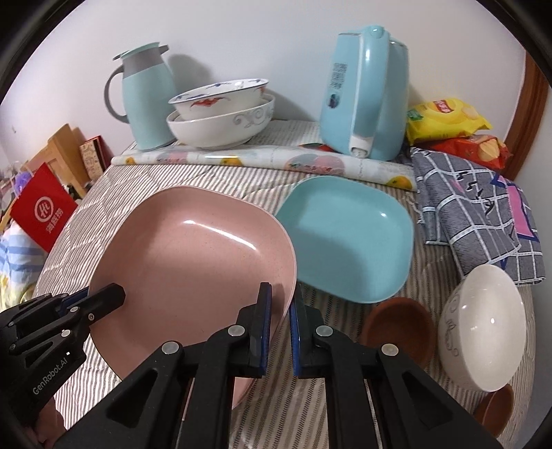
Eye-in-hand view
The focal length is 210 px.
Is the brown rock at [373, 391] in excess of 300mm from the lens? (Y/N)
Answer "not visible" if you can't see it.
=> not visible
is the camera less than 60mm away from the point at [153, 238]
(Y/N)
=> N
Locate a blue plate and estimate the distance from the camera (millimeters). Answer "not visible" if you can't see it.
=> [345, 238], 222mm
